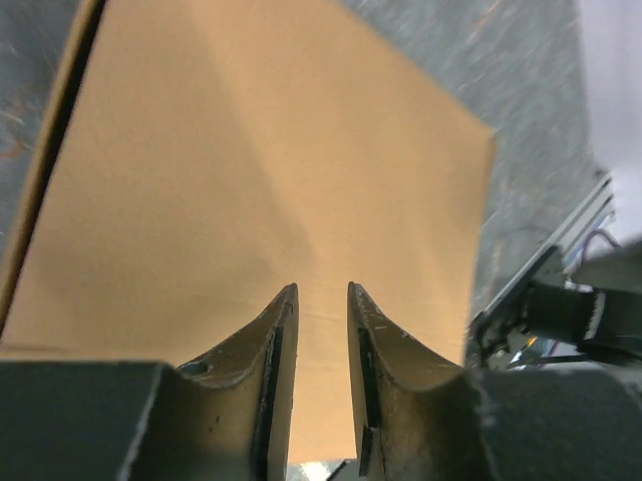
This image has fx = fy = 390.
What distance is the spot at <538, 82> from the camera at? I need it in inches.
18.0
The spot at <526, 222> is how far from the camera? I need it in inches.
18.5
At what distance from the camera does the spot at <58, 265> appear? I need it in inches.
5.6
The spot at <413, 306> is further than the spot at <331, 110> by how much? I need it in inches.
2.1
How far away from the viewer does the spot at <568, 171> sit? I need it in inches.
20.9
